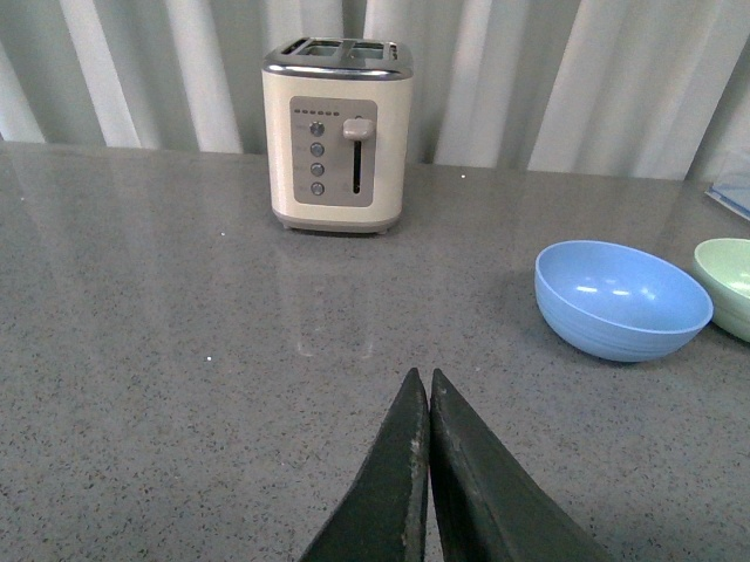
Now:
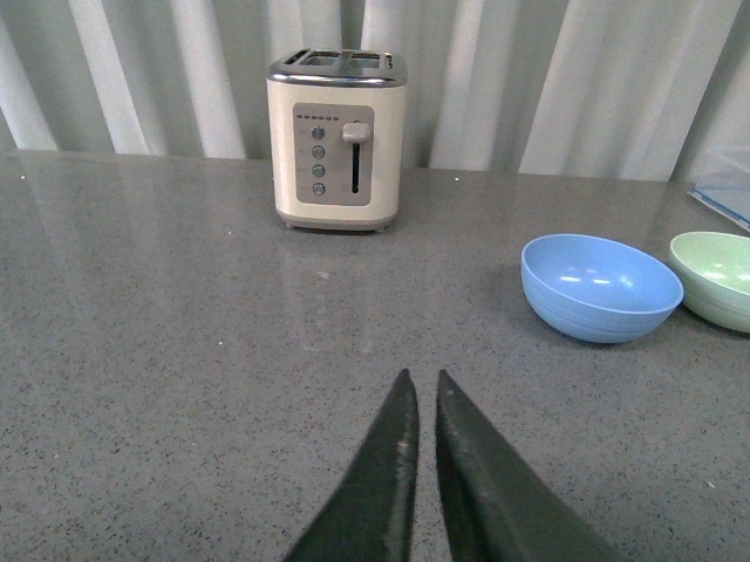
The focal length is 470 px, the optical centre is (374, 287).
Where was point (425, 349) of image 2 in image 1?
[431, 367]
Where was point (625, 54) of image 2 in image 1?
[642, 45]
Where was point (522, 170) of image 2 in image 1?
[531, 167]
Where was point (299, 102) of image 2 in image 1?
[297, 95]
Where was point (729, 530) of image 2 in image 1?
out of view
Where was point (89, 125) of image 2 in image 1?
[79, 117]
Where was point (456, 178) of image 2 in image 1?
[462, 175]
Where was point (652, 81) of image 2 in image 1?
[670, 74]
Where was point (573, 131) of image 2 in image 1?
[585, 127]
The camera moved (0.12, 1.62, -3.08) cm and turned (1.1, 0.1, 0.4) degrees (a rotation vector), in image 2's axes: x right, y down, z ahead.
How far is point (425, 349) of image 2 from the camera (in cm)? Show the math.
Match in image 1: (431, 367)
Lens distortion: small
Corrected for the turn = (431, 367) rotated by (-1.1, -0.1, -0.4) degrees = (431, 376)
Shift in y = 376 - 349 = 27 px
Pixels from centre = 376 - 287 = 89 px
Depth = (focal length * move down - pixels from centre * move ahead) / shift = (470 * 1.62 - 89 * (-3.08)) / 27 = (761.4 - (-274.12)) / 27 = 1035.52 / 27 = 38.4 cm
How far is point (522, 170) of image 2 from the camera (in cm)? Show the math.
Match in image 1: (531, 167)
Lens distortion: small
Corrected for the turn = (531, 167) rotated by (-1.1, -0.1, -0.4) degrees = (529, 176)
Shift in x = 529 - 522 = 7 px, too small to triangulate
Depth ≈ 80.7 cm
